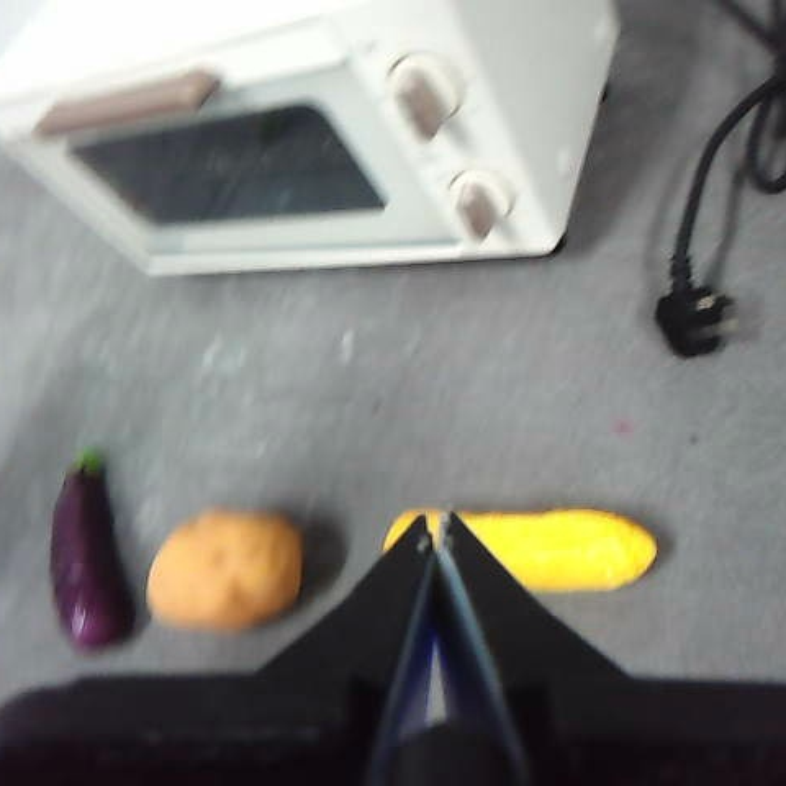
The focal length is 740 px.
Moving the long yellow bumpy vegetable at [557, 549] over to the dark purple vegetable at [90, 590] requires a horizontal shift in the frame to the left.
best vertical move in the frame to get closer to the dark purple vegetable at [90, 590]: down
